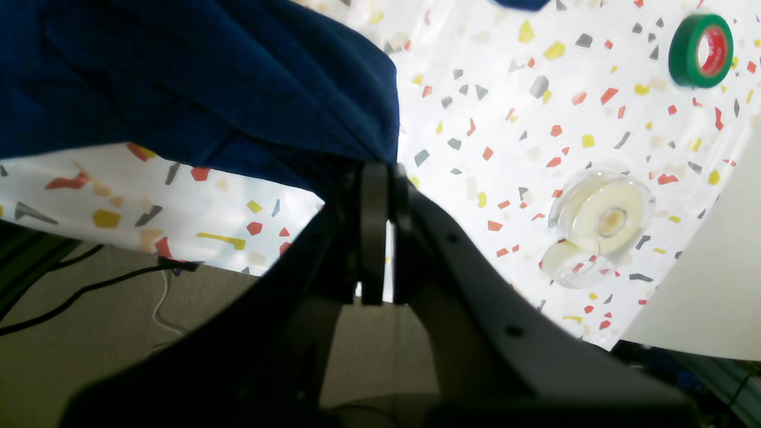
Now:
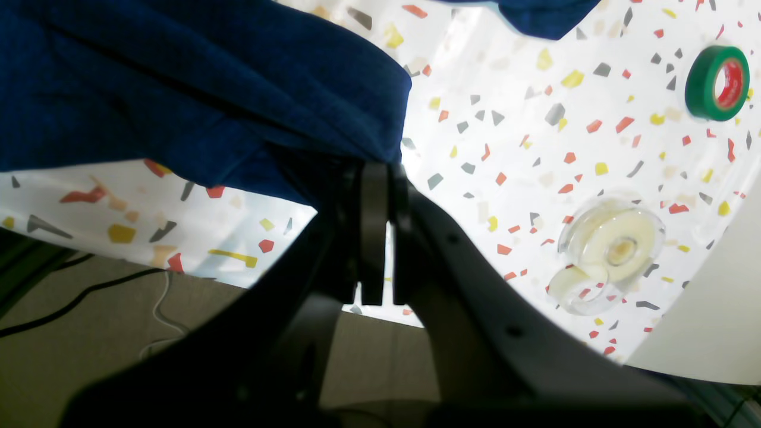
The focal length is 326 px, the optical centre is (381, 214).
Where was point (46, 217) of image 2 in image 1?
[33, 204]
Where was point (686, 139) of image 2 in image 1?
[672, 108]
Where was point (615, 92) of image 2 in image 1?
[598, 63]
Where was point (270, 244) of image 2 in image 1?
[258, 226]
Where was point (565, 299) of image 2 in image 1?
[558, 273]
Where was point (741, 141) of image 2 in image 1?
[729, 109]
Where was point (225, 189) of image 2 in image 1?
[210, 171]
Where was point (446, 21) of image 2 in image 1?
out of view
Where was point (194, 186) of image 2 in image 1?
[178, 170]
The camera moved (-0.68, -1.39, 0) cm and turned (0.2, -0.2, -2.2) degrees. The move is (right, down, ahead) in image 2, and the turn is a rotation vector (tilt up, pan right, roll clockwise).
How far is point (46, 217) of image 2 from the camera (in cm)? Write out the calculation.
Match in image 1: (33, 204)
Lens distortion: small
Corrected for the turn = (33, 204) rotated by (-0.2, 0.2, 2.2) degrees = (36, 192)
Shift in y = 192 − 217 = -25 px
Pixels from centre = 192 − 214 = -22 px
Depth = (focal length × move down − pixels from centre × move ahead) ÷ shift = (326 × (-1.39) − (-22) × 0) ÷ (-25) = (-453.14 − 0) ÷ (-25) = -453.14 ÷ (-25) = 18.1 cm
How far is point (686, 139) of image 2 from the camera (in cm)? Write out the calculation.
Match in image 1: (672, 108)
Lens distortion: small
Corrected for the turn = (672, 108) rotated by (-0.2, 0.2, 2.2) degrees = (678, 120)
Shift in y = 120 − 139 = -19 px
Pixels from centre = 120 − 214 = -94 px
Depth = (focal length × move down − pixels from centre × move ahead) ÷ shift = (326 × (-1.39) − (-94) × 0) ÷ (-19) = (-453.14 − 0) ÷ (-19) = -453.14 ÷ (-19) = 23.8 cm
